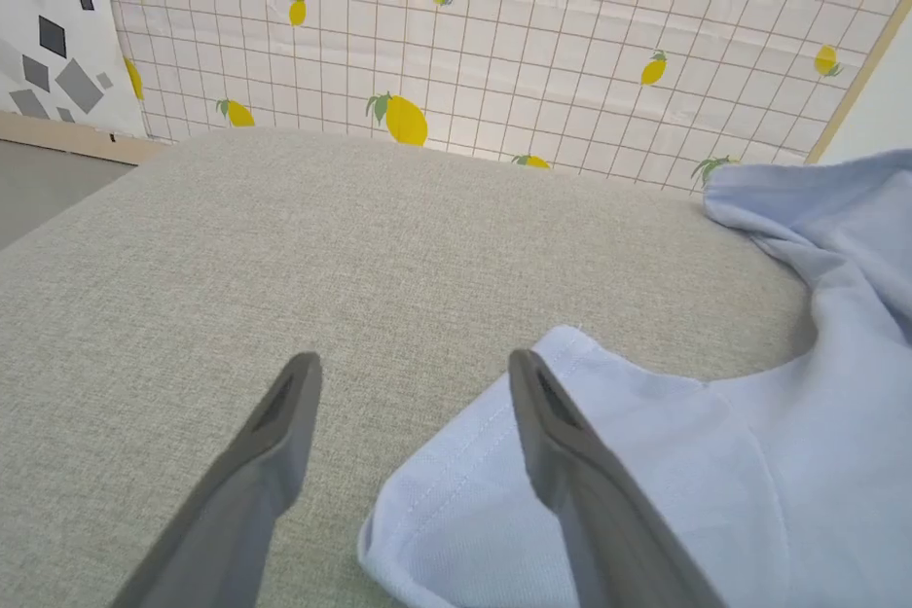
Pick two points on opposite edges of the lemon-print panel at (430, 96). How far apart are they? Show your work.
Physical size ≈ 123.1 cm
Opposite edges: (144, 96), (845, 96)
Size in pixels = 845 - 144 = 701 px
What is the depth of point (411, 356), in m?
0.204
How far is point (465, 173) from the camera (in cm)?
35.7
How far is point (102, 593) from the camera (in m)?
0.135
